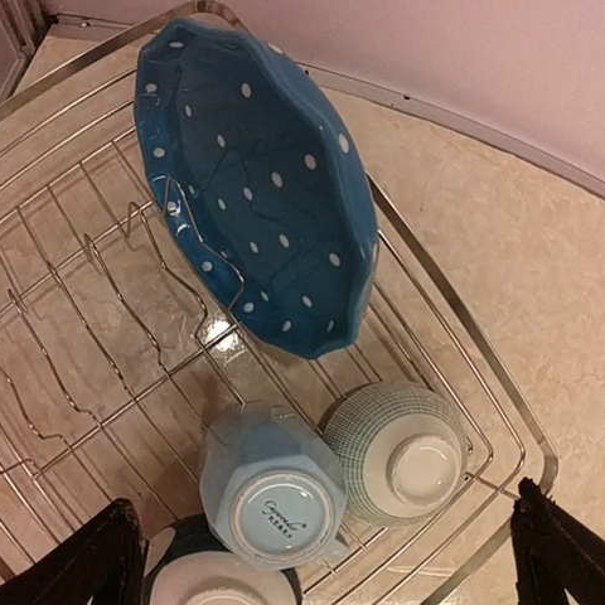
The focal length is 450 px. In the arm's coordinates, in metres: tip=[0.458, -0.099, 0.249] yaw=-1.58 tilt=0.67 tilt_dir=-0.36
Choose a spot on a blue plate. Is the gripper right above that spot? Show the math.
Blue plate: at (256, 173)
Where the gripper would land: (265, 454)
Gap right in the image ≈ -0.003 m
Gap up in the image ≈ 0.135 m
Image right, in the arm's axes = (cos(yaw), sin(yaw)) = (cos(-1.58), sin(-1.58)) = (-0.009, -1.000)
Image up, in the arm's axes = (-sin(yaw), cos(yaw)) = (1.000, -0.009)
Move = gap right × image right + gap up × image up = -0.003 × (-0.009, -1.000) + 0.135 × (1.000, -0.009) = (0.135, 0.002) m
Goal = tip + move = (0.458, -0.099) + (0.135, 0.002) = (0.593, -0.097) m
Distance to move = √(0.135² + 0.002²) = 0.135 m
Lined up (within 0.02 m)? 0.135 ≥ 0.02, so no
